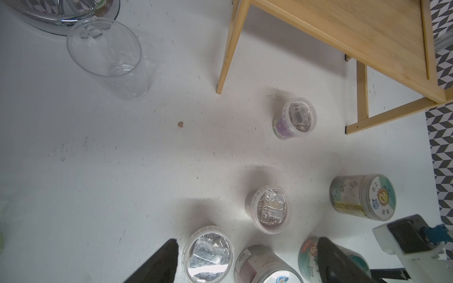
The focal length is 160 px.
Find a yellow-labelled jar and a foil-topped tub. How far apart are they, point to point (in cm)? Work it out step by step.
Yellow-labelled jar: at (362, 198), depth ≈ 30.1 cm
Foil-topped tub: at (208, 255), depth ≈ 21.5 cm
Offset across the image ≈ 28.0 cm
Depth offset = 30.1 - 21.5 = 8.6 cm
Straight-line distance = √(offset across the image² + depth offset²) = √(28.0² + 8.6²) = 29.3 cm
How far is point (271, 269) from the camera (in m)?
0.225
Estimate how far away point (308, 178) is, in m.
0.358
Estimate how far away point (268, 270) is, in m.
0.224
